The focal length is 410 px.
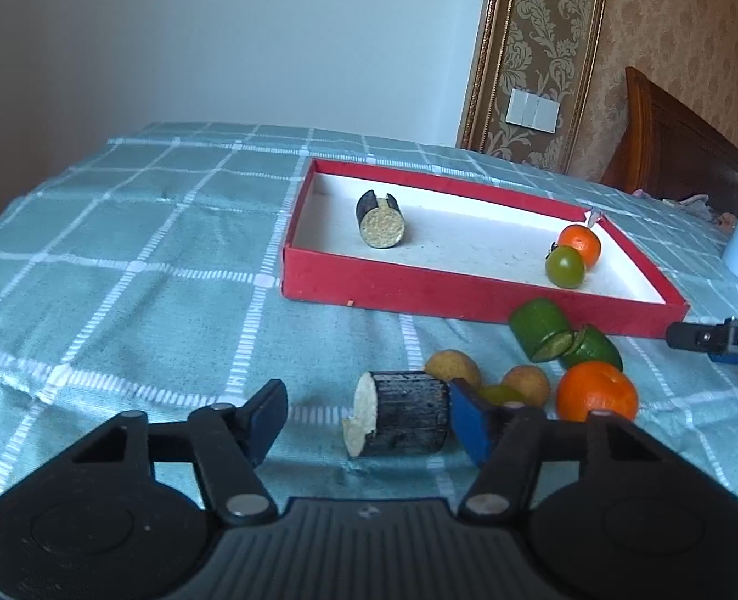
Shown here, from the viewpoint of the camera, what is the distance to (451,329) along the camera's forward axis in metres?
0.246

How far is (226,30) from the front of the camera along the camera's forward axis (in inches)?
26.37

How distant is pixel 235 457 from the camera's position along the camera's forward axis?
76 mm

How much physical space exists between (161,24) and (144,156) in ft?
1.442

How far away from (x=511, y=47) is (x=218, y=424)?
101.8 cm

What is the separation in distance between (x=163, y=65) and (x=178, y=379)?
0.790m

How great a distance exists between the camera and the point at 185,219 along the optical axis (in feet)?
1.011

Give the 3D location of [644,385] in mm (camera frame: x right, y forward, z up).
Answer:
(183, 223, -58)

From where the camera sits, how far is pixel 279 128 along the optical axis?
25.13 inches

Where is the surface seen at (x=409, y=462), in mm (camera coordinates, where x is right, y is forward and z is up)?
(17, 160, -68)

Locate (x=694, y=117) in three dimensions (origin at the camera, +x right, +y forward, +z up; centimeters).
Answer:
(135.0, 116.0, 74.1)

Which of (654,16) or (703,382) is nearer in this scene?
(703,382)

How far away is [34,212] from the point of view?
28.2 cm

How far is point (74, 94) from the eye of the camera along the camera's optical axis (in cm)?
61.9

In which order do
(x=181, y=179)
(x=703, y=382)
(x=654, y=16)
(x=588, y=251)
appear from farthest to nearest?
(x=654, y=16), (x=181, y=179), (x=588, y=251), (x=703, y=382)

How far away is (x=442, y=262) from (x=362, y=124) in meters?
0.696

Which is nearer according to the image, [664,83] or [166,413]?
[166,413]

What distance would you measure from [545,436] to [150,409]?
15.5cm

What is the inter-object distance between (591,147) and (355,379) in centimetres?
129.1

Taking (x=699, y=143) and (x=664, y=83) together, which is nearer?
(x=664, y=83)

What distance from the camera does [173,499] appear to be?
0.188 ft

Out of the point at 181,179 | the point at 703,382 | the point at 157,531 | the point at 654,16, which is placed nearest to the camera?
the point at 157,531

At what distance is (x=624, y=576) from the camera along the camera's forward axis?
0.039m
